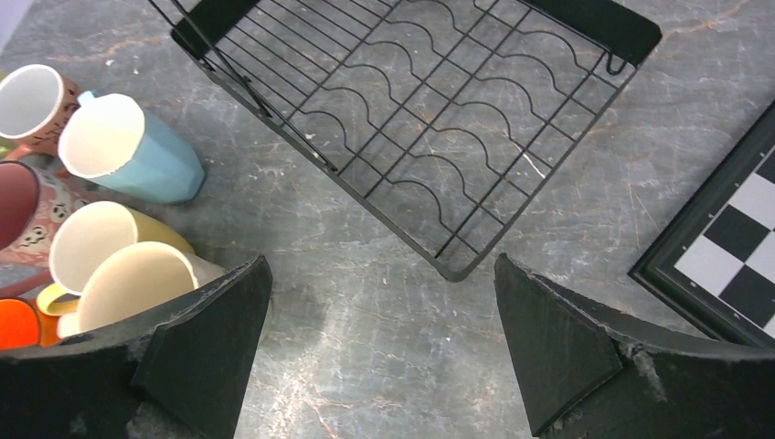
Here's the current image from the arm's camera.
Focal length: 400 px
Dragging the beige cup at (149, 273) to the left in the image: toward the centre or away from the centre?
Answer: away from the centre
If a vertical line swept across the image from right to left, which would it hit last: the orange cup at (27, 326) or the beige cup at (149, 273)?
Answer: the orange cup
